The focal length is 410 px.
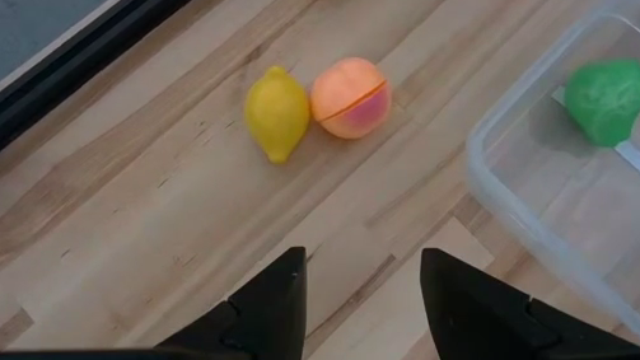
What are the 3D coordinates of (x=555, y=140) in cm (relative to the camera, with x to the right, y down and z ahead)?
(17.7, -3.0, 30.6)

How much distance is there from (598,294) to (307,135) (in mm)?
204

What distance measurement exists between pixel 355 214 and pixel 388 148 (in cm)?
5.4

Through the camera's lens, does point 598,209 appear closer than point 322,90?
No

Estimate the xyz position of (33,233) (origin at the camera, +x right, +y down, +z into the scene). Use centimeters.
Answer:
(-19.2, 3.6, 27.7)

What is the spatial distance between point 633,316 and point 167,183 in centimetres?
29.3

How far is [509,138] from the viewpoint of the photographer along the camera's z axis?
30.5cm

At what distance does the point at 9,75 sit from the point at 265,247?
21.9 cm

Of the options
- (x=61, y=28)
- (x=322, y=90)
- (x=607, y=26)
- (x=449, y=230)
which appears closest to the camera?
(x=322, y=90)

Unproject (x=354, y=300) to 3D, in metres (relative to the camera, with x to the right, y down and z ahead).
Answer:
(0.023, 0.082, 0.276)

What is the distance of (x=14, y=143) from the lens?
290 millimetres

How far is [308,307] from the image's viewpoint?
0.274m

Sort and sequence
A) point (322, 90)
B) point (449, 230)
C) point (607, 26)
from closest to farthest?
point (322, 90) < point (449, 230) < point (607, 26)

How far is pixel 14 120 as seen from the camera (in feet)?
0.924

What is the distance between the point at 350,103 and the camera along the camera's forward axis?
261 mm

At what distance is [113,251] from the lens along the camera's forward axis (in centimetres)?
27.7

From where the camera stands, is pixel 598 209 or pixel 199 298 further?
pixel 598 209

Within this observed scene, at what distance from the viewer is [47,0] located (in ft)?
3.931

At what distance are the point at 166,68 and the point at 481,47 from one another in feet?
0.784

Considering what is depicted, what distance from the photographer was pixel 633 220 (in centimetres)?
29.5

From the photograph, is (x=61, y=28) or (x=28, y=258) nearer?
(x=28, y=258)

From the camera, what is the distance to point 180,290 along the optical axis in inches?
10.75

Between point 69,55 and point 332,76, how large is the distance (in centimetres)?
18.4
